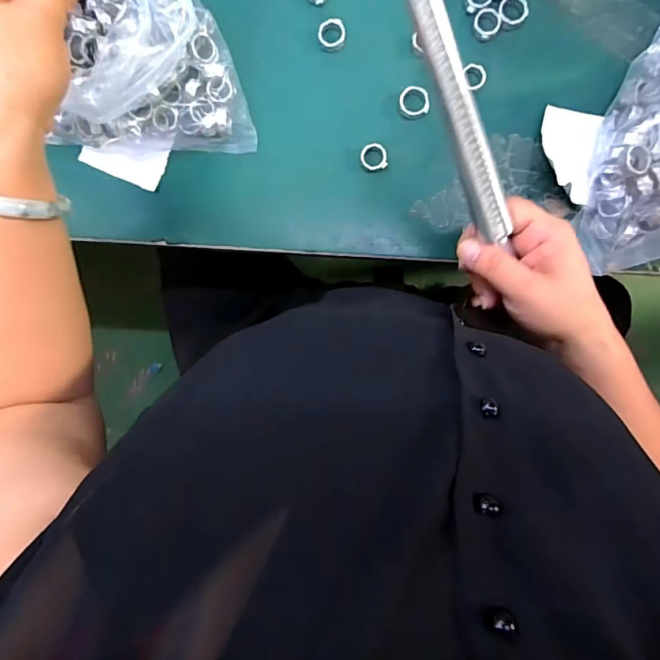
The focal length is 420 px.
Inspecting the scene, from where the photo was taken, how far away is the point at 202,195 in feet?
1.174

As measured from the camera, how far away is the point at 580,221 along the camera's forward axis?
338 mm

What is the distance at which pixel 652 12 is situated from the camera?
1.088ft

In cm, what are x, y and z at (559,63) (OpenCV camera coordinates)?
(18.6, -21.5, 33.9)

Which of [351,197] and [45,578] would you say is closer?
[45,578]

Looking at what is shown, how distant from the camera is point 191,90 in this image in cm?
33.3

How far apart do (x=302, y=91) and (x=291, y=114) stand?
2.1 centimetres

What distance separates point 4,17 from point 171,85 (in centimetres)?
13.2

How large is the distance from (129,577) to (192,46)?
360 millimetres

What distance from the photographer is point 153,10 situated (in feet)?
0.957

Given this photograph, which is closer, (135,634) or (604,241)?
(135,634)

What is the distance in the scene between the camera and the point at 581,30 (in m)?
0.339

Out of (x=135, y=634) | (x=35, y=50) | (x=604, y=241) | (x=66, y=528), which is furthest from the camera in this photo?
(x=604, y=241)

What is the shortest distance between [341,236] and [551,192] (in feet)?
0.575

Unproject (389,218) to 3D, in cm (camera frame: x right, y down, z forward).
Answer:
(5.0, -9.2, 34.9)

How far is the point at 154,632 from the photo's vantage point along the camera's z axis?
0.136 m

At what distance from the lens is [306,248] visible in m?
0.352

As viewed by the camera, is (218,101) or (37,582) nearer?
(37,582)

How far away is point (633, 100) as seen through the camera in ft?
1.050

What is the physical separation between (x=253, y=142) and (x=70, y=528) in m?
0.296

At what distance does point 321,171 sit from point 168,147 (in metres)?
0.131

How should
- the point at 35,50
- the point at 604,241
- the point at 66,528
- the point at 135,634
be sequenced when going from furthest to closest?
the point at 604,241 > the point at 35,50 > the point at 66,528 > the point at 135,634

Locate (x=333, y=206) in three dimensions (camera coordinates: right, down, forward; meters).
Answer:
(0.003, -0.102, 0.348)
